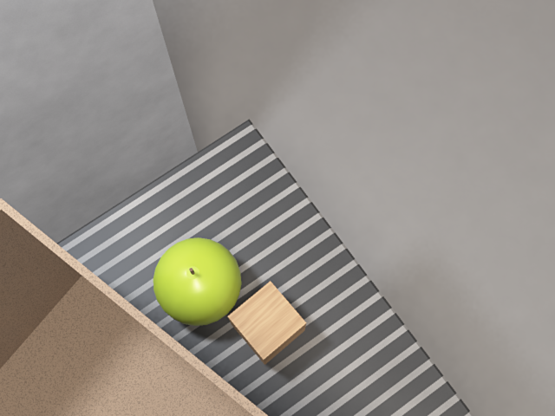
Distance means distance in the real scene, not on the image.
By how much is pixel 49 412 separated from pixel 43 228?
496 mm

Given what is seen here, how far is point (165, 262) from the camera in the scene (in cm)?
50.5

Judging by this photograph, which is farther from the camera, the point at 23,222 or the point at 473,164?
the point at 473,164

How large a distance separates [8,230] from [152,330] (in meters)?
0.108

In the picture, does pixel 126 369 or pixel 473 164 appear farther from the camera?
pixel 473 164

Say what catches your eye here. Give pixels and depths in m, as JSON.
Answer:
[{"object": "cube", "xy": [267, 322], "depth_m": 0.504}]

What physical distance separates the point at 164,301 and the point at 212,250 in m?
0.047

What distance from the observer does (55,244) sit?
1.263 feet

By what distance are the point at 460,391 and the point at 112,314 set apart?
2.493 ft

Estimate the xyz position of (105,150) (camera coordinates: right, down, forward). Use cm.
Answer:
(-21.1, -7.1, 90.3)

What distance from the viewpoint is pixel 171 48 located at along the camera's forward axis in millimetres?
1330

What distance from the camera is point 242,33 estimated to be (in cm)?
133.9

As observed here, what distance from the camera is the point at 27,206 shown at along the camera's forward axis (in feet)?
2.952

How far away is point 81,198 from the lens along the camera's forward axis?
97.4cm

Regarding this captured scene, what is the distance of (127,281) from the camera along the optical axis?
0.552 m

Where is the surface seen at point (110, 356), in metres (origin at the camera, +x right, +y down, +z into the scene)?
(-0.121, 0.108, 0.533)

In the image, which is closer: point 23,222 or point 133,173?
point 23,222

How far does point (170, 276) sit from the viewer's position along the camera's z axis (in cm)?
49.8
